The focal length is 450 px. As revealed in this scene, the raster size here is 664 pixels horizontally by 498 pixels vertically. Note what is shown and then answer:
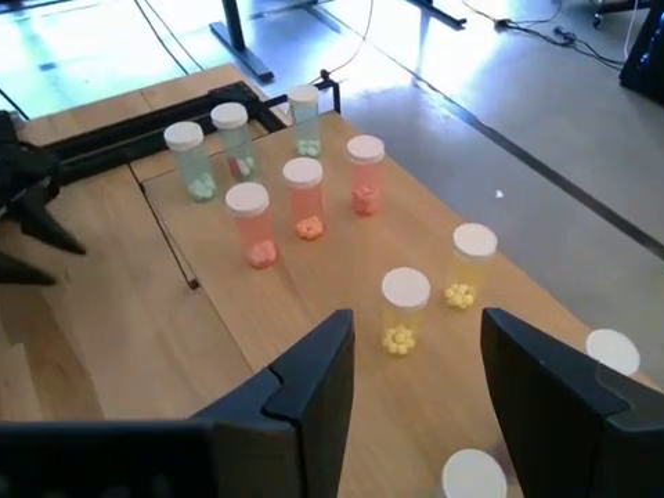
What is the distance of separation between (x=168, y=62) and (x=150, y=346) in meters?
2.629

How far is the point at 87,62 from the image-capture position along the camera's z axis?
8.891ft

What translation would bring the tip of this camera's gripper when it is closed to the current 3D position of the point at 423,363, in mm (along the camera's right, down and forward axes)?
(36, 54, 172)

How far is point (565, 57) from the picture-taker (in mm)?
2605

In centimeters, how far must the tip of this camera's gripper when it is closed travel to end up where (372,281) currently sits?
21.4

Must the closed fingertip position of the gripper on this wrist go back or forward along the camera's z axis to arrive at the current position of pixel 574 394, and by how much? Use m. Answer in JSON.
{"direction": "back", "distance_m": 0.046}

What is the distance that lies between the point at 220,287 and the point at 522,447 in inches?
10.65

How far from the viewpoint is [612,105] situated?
225.2 cm

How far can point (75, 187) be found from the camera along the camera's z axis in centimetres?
62.9

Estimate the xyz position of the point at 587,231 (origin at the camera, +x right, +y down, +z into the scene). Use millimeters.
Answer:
(1014, -69, 1678)

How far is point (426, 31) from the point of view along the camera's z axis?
2890 mm

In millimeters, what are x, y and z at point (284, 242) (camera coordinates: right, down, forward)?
(-35, -5, 350)

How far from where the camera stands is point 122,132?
681mm

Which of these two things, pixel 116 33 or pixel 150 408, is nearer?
pixel 150 408

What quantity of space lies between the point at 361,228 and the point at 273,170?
4.16 inches

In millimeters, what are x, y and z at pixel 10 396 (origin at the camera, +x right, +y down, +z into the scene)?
(-290, 134, 439)

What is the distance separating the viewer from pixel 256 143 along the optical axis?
1.421 ft

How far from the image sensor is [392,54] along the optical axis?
269.4cm

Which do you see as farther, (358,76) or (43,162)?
(358,76)

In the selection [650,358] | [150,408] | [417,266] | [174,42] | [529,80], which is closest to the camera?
[417,266]

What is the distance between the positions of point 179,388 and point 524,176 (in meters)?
1.838

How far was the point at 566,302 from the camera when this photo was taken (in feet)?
4.786

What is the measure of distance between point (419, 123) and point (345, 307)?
206.1cm

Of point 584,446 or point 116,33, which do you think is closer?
point 584,446

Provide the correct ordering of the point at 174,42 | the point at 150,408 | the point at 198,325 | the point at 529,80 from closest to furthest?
the point at 150,408 < the point at 198,325 < the point at 529,80 < the point at 174,42

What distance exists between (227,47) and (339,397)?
9.997 ft

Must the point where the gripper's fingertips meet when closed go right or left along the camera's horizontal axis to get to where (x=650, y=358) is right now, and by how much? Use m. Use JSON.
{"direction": "right", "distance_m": 0.981}
